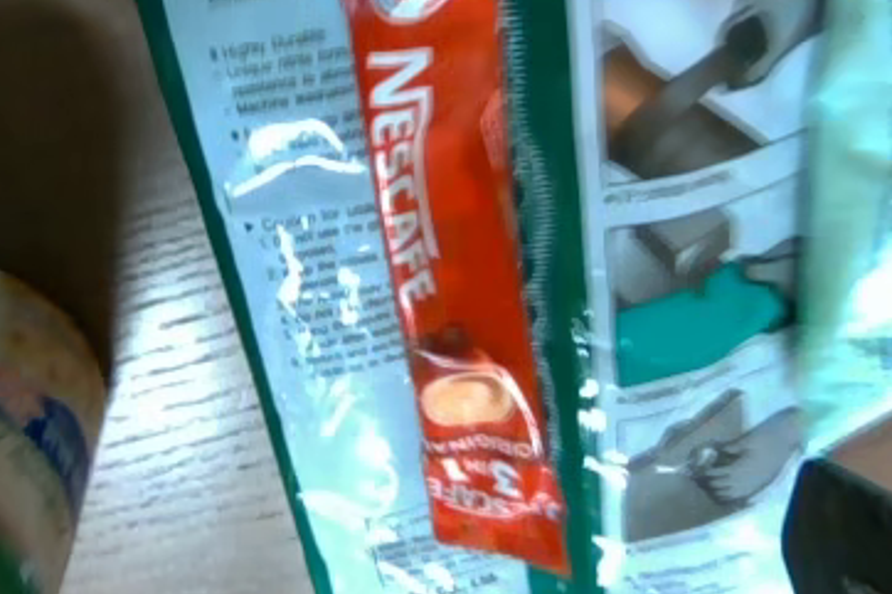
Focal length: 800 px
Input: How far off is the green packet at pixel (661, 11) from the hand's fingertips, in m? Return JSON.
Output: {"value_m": 0.11}
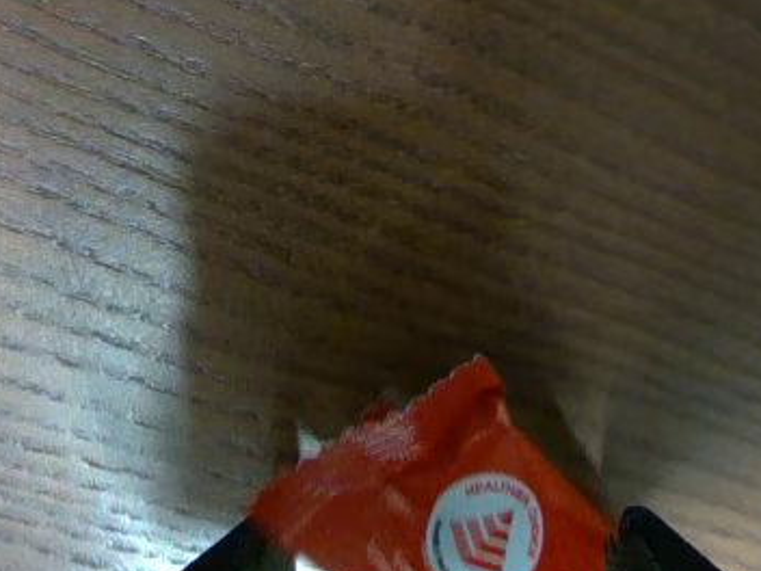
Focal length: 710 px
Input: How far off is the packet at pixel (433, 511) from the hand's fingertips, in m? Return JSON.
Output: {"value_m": 0.01}
